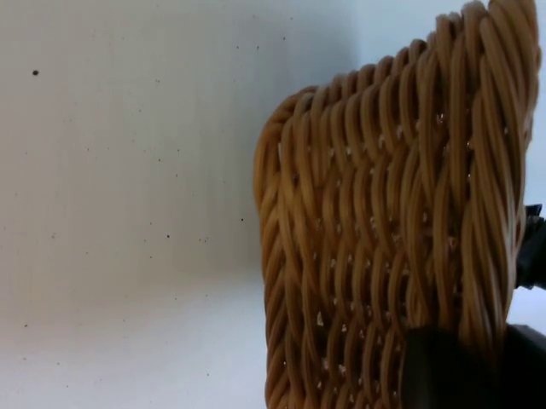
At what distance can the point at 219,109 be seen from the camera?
309 millimetres

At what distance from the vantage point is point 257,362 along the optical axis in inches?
13.44

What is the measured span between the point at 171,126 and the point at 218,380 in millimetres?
154

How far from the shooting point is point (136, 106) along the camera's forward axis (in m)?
0.269

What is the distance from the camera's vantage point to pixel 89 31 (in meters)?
0.251

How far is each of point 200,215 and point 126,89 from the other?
79 millimetres

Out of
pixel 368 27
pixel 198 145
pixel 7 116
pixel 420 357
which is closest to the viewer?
pixel 420 357

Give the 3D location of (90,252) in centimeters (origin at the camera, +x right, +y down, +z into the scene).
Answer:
(-9.0, 1.9, 25.4)

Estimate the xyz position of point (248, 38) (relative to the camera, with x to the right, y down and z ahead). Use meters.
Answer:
(-0.017, -0.108, 0.324)

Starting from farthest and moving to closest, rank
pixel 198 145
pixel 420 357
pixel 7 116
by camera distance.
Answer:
1. pixel 198 145
2. pixel 7 116
3. pixel 420 357

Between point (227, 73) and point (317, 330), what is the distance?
0.194 metres

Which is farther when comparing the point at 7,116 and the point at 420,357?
the point at 7,116

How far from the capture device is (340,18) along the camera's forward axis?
0.392 meters

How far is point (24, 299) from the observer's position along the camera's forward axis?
23.3 cm

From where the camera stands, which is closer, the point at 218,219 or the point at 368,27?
the point at 218,219

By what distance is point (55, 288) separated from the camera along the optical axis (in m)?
0.243

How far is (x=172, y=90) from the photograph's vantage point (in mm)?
285

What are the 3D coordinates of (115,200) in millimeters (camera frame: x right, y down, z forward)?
(-80, -7, 263)

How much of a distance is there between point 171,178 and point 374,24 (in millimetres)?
236

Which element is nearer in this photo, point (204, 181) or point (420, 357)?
point (420, 357)

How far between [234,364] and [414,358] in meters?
0.232

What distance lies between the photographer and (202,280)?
305 mm

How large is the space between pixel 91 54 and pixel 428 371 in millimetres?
220
